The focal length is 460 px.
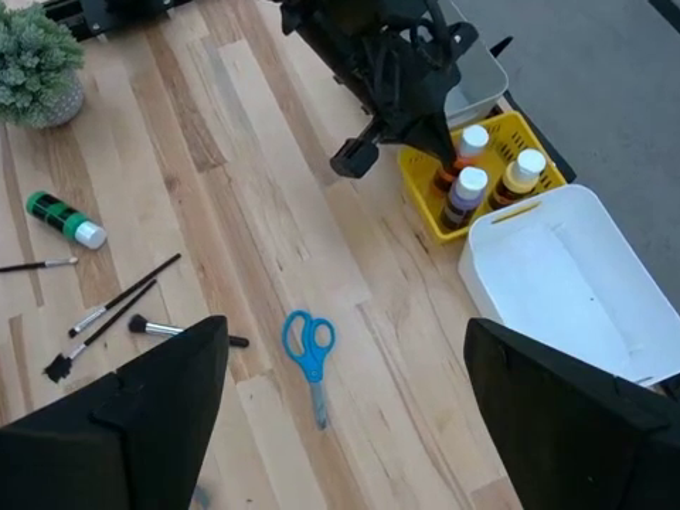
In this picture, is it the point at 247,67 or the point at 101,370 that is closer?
the point at 101,370

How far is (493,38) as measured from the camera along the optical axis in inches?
69.58

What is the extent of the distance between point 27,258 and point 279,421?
0.361 meters

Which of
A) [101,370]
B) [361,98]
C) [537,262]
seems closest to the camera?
[361,98]

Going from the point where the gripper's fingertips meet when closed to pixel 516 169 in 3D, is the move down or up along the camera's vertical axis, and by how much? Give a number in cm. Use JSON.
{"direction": "up", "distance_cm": 10.4}

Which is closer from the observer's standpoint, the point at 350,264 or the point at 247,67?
the point at 350,264

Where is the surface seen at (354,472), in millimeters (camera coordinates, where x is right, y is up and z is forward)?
(14, -215, 455)

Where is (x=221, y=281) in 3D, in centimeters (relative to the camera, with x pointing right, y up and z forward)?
(-13.7, -3.0, 52.2)

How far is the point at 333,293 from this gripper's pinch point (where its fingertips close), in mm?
411

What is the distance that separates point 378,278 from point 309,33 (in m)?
0.264

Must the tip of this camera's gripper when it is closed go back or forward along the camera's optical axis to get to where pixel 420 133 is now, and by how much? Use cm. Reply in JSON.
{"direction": "forward", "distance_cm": 33.8}

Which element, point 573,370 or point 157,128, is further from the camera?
point 157,128

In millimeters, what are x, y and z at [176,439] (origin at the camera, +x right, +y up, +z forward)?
(-27, -31, 74)

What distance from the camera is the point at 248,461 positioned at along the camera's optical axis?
0.456 m

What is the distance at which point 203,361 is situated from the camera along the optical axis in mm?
86

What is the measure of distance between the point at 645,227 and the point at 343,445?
1.433 m

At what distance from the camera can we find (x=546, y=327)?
50.8 cm

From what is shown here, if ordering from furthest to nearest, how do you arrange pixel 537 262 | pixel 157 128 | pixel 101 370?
1. pixel 157 128
2. pixel 537 262
3. pixel 101 370

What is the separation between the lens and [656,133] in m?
1.625

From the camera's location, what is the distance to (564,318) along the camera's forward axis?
0.512 meters

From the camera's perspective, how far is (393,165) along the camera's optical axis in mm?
579

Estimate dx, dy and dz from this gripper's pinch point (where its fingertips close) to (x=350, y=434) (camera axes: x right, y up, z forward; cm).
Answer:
(0.8, -16.3, 35.8)

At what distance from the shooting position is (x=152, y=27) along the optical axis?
65.6 cm

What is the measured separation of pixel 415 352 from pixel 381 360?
0.038 m

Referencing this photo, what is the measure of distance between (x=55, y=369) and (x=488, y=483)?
465 millimetres

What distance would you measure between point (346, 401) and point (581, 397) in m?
0.430

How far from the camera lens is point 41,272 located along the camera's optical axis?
52.0 centimetres
